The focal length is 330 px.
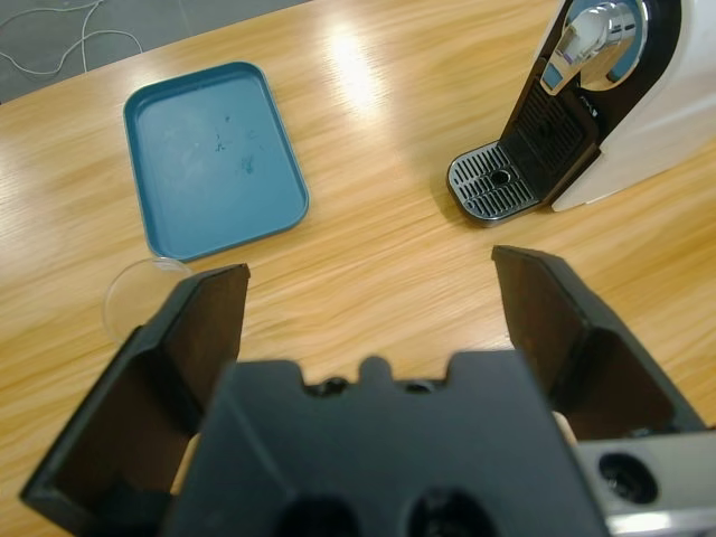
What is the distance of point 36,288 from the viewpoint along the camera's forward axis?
0.332 meters

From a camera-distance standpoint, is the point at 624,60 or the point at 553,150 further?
the point at 553,150

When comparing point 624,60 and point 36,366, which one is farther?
point 36,366

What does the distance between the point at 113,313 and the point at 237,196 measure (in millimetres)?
172

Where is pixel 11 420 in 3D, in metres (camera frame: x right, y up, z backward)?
(-0.329, -0.121, -0.296)

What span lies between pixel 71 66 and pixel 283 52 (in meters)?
1.688

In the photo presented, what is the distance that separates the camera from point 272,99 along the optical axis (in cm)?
38.5

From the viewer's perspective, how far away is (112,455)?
0.204 feet

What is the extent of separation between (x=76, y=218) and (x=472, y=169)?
0.427 metres

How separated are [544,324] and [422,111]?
380 mm

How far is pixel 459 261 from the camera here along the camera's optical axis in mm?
343

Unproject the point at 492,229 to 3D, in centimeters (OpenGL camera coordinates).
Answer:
(13.5, 6.4, -35.3)

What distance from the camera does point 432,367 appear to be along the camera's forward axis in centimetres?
31.3

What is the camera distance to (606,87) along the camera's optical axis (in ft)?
0.722

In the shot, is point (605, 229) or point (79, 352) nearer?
point (79, 352)

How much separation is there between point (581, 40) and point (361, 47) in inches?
11.95

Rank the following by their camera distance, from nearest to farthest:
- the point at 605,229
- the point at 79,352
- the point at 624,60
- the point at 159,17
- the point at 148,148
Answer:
1. the point at 624,60
2. the point at 79,352
3. the point at 605,229
4. the point at 148,148
5. the point at 159,17

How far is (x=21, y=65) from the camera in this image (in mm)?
1416

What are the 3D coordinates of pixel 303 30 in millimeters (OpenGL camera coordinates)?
(-81, 338, -431)

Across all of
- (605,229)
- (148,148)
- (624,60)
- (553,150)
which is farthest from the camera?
(148,148)

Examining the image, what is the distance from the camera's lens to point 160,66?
16.26 inches

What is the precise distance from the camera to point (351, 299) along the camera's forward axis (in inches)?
13.02

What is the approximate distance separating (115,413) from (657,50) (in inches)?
11.82
